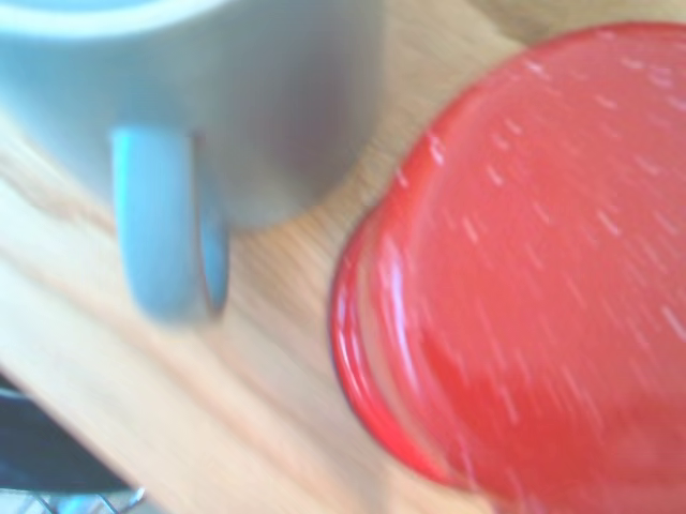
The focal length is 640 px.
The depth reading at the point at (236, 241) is 6.7 inches.
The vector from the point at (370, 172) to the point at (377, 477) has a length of 3.1 inches.
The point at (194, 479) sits 6.3 inches from the camera.
